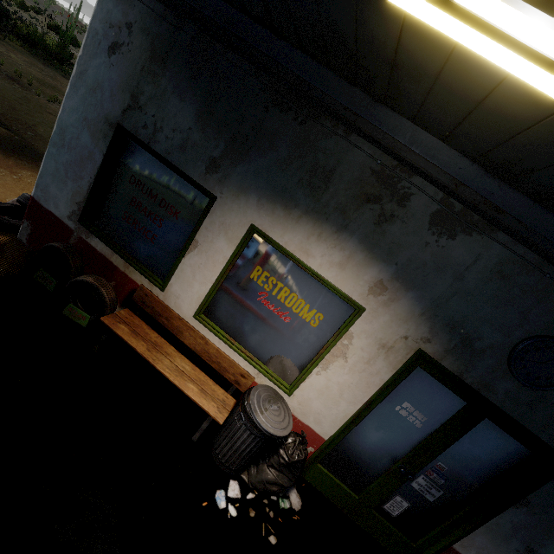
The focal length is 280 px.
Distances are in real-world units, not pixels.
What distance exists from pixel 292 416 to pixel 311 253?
6.83ft

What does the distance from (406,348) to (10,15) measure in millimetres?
40925

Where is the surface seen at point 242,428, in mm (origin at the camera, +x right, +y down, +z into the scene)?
(-397, 1763, 3215)

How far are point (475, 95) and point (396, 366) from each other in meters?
2.70

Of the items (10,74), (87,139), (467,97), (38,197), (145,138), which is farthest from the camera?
(10,74)

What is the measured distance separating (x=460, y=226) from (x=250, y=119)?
2.60 metres

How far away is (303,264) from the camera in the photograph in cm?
336

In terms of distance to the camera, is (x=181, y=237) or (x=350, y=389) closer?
(x=350, y=389)

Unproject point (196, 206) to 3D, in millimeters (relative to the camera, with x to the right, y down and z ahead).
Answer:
(-1080, -942, 3697)

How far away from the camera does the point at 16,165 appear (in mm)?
6301

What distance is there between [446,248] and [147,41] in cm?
432

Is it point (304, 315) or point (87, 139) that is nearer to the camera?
point (304, 315)

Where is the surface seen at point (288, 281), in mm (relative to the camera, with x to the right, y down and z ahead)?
(149, 61, 3531)

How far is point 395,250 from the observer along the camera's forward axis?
3080mm

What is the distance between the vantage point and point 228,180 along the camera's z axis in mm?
3457

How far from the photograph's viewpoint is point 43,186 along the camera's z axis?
4.27 m

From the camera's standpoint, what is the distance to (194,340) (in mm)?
3805

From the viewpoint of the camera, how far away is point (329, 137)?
10.0 feet

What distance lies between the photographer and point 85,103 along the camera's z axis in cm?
382

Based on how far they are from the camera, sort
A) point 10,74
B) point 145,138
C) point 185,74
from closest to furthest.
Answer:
point 185,74 < point 145,138 < point 10,74

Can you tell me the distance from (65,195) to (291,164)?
3498 mm

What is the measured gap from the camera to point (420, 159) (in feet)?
8.71

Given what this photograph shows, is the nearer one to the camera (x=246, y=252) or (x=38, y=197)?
(x=246, y=252)
